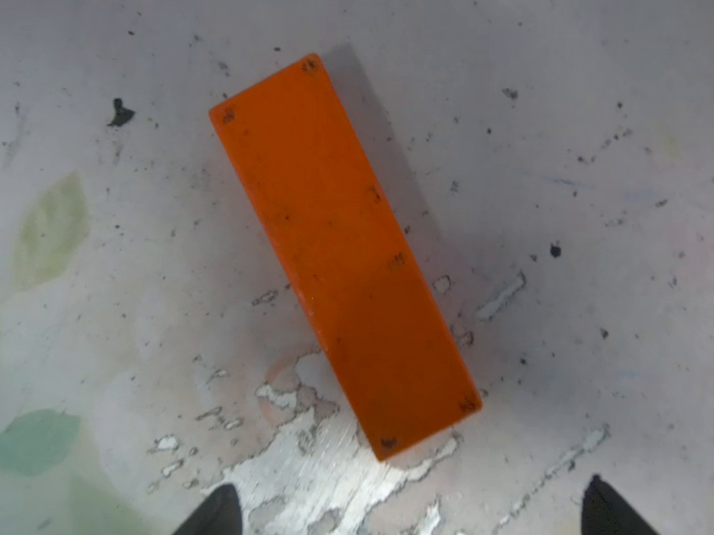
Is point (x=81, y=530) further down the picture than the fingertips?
yes
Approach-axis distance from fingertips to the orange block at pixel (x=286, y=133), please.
around 4.1 cm
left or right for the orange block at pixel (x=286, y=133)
left
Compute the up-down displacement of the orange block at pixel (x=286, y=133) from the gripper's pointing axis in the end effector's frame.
6.0 cm up
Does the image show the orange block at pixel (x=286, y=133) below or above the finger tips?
above
